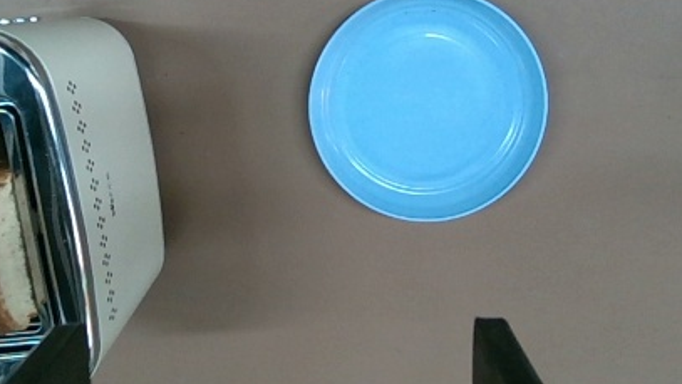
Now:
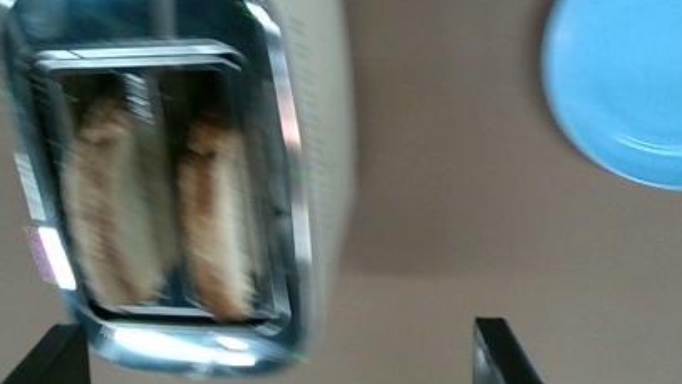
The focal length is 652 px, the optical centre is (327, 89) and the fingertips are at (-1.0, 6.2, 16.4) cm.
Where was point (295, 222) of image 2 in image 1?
[69, 247]
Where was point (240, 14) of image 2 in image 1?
[16, 74]
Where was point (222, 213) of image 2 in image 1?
out of view
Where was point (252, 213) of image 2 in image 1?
[32, 243]
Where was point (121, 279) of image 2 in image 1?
out of view
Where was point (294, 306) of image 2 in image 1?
[70, 322]
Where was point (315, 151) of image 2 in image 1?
[89, 188]
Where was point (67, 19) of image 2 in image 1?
out of view
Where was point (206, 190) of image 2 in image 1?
out of view
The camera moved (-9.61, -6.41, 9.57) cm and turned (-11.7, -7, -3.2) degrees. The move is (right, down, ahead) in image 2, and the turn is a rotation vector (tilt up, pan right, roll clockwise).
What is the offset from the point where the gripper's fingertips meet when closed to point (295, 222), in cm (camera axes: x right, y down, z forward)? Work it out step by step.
In image 1: (69, 247)
Lens distortion: small
With the camera's turn undone = (69, 247) rotated by (11.7, 7, 3.2) degrees = (158, 96)
Disparity in x = 158 - 295 = -137 px
Pixels from centre = 158 - 327 = -169 px
Depth = (focal length · move right - pixels from centre · move ahead) / disparity = (652 · (-9.61) - (-169) · 9.57) / (-137) = (-6265.72 - (-1617.33)) / (-137) = -4648.39 / (-137) = 33.9 cm
Right of the camera = (x - centre x) · depth / focal length = (295 - 327) · 33.9 / 652 = -1.7 cm
Down from the camera = (y - centre y) · depth / focal length = (222 - 89) · 33.9 / 652 = 6.9 cm
Offset = (right, down, depth) - fingertips = (-1.7, 6.9, 33.9) - (-1.0, 6.2, 16.4) = (-0.7, 0.7, 17.5) cm
Would closing now pinch that exact spot? no
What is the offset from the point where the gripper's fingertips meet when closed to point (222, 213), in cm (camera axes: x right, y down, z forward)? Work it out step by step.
In image 1: out of view, so can't triangulate
Estimated depth ≈ 30.9 cm
Right of the camera = (x - centre x) · depth / focal length = (222 - 327) · 30.9 / 652 = -5.0 cm
Down from the camera = (y - centre y) · depth / focal length = (213 - 89) · 30.9 / 652 = 5.9 cm
Offset = (right, down, depth) - fingertips = (-5.0, 5.9, 30.9) - (-1.0, 6.2, 16.4) = (-4.0, -0.3, 14.5) cm
Would closing now pinch that exact spot? no
